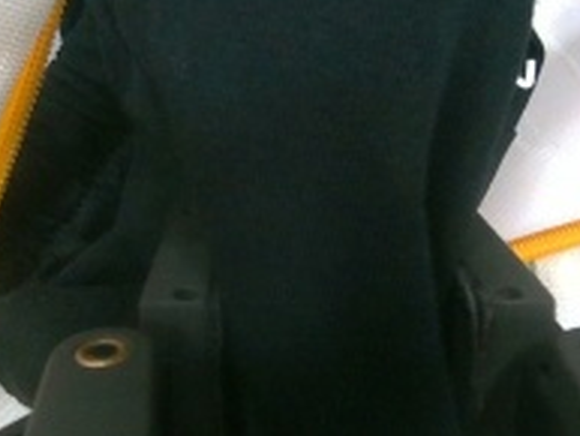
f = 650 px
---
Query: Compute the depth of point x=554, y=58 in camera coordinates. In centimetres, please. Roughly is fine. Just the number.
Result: 17
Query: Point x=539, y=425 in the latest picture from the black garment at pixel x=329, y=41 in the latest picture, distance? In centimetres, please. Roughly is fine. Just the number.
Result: 5
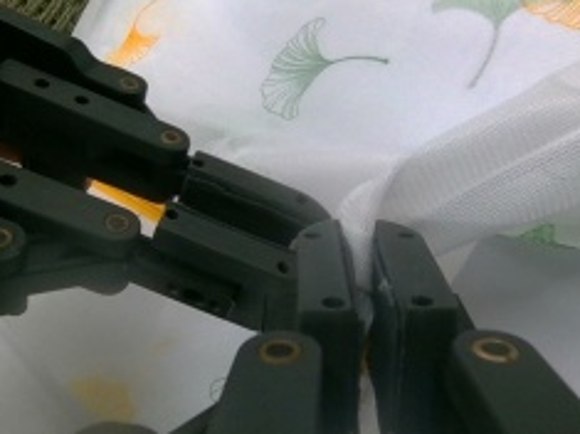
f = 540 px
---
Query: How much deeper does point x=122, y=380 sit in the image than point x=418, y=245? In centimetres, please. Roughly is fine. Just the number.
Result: 13
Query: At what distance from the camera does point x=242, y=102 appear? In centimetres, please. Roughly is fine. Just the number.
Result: 26
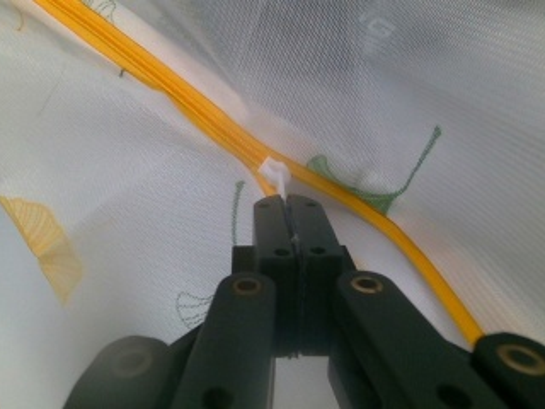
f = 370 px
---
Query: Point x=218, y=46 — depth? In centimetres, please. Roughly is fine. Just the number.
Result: 17
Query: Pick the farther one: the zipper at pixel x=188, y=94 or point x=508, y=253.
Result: zipper at pixel x=188, y=94
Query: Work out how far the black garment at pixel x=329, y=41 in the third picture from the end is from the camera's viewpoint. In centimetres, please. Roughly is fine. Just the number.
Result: 7
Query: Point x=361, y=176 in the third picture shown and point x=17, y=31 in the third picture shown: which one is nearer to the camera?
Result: point x=361, y=176 in the third picture shown
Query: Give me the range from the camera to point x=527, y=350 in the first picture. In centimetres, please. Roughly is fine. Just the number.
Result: 8
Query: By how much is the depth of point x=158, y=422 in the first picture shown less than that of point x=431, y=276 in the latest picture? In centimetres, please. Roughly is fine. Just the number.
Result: 6
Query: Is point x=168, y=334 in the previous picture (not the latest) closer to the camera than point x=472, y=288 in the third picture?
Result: nope
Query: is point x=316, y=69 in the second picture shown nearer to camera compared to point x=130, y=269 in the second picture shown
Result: nope
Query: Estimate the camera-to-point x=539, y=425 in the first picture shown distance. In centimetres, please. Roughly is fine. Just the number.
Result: 7
